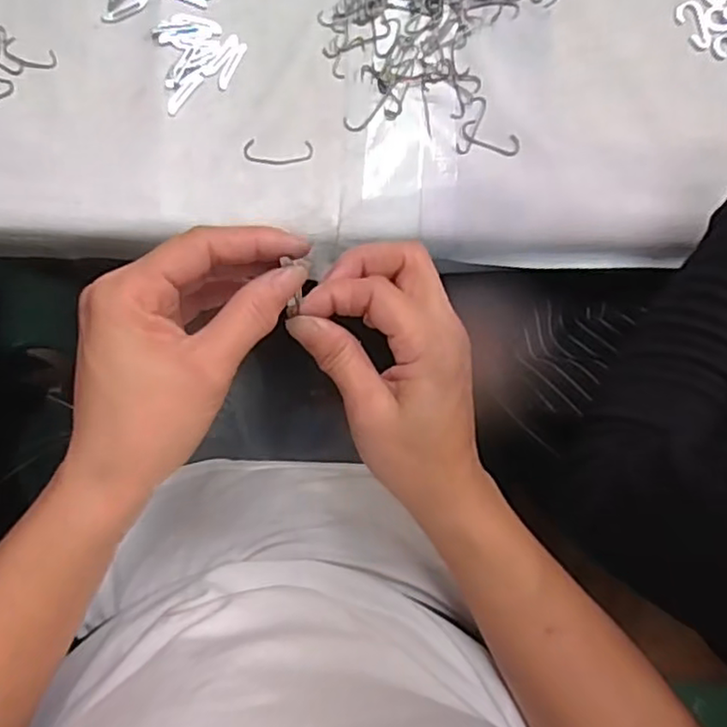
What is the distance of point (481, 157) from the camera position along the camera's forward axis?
1.570 feet

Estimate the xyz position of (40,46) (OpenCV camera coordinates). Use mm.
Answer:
(-227, -223, 437)

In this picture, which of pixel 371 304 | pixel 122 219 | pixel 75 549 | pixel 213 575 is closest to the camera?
pixel 75 549

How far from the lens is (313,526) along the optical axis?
0.378 metres

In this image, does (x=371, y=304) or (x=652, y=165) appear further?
(x=652, y=165)

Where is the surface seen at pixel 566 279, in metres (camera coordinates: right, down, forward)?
(0.166, -0.070, 0.561)

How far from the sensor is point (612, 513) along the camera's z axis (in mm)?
357

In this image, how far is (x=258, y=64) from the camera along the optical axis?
1.499ft

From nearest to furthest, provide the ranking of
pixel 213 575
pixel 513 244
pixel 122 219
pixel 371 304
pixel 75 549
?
1. pixel 75 549
2. pixel 371 304
3. pixel 213 575
4. pixel 122 219
5. pixel 513 244

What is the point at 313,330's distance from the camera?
0.295m

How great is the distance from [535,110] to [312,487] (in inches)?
12.40

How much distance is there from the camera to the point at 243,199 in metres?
0.454

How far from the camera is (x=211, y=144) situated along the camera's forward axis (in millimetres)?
454

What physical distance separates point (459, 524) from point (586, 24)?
394 millimetres

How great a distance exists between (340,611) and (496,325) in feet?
0.988

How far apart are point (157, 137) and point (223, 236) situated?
24.8 centimetres

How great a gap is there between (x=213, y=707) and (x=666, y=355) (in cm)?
27.8

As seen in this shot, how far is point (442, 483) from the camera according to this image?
289mm

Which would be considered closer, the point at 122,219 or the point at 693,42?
the point at 122,219

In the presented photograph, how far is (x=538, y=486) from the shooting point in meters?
0.509

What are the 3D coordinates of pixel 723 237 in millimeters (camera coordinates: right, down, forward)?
(187, -66, 362)

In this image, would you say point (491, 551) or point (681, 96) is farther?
point (681, 96)

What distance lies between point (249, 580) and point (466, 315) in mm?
299
